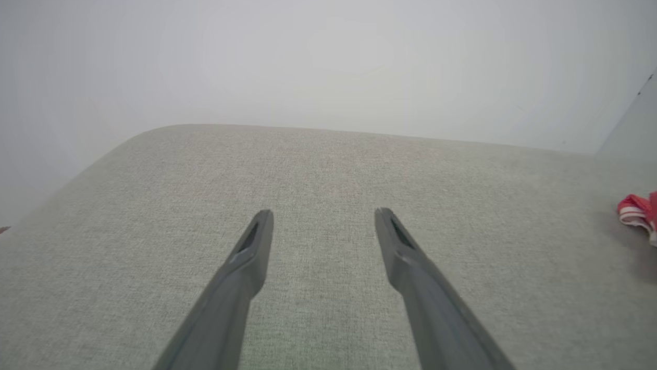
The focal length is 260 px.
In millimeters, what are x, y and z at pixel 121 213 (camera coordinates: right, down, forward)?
(-206, 28, 247)

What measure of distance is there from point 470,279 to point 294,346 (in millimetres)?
139

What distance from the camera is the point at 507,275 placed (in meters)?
0.201

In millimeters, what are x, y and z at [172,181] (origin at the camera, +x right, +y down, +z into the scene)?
(-180, -4, 290)

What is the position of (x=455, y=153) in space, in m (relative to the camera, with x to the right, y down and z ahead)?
(0.180, -0.045, 0.362)

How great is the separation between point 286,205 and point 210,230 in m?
0.073

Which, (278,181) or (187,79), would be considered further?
(187,79)

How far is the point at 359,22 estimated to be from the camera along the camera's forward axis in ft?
1.550

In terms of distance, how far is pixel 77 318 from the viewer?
16.5 centimetres

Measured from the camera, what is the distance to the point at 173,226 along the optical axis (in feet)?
0.762

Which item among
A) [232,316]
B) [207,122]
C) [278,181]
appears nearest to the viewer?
[232,316]

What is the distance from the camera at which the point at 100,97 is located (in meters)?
0.552

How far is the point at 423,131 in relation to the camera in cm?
61.0

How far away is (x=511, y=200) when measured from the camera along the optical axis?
0.275m

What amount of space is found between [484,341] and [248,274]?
0.200ft

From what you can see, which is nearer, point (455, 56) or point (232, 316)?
point (232, 316)

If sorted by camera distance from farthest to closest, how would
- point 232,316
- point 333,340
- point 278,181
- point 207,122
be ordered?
point 207,122, point 278,181, point 333,340, point 232,316

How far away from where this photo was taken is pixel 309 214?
0.247 metres

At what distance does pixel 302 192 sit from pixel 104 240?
184 millimetres

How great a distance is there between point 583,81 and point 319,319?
2.483 ft

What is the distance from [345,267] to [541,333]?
0.460 feet

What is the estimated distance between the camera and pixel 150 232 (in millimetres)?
227

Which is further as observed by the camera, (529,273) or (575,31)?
(575,31)
